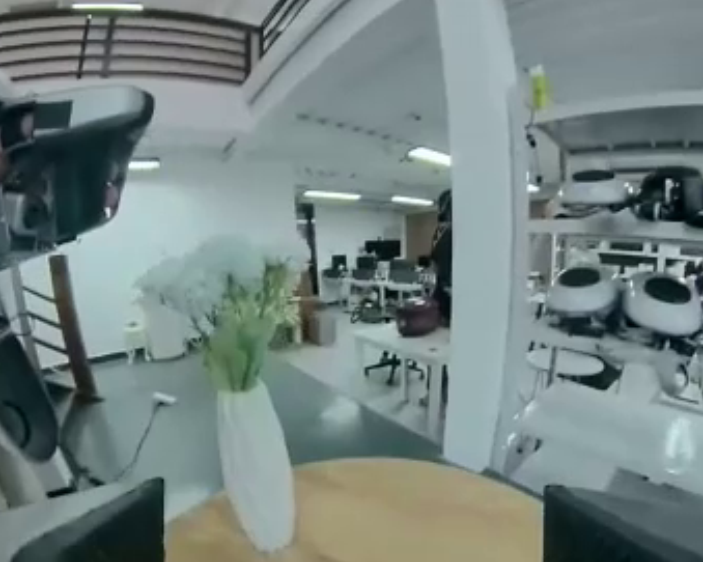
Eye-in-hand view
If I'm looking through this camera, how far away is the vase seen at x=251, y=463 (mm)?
249mm.
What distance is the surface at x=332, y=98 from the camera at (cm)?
289.4cm.
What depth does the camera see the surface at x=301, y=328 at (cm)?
456.9cm.
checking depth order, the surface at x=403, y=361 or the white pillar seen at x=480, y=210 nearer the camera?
The white pillar seen at x=480, y=210.
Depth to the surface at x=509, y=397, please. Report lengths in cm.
124.7cm.
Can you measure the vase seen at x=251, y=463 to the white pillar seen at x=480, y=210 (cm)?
123.2cm.
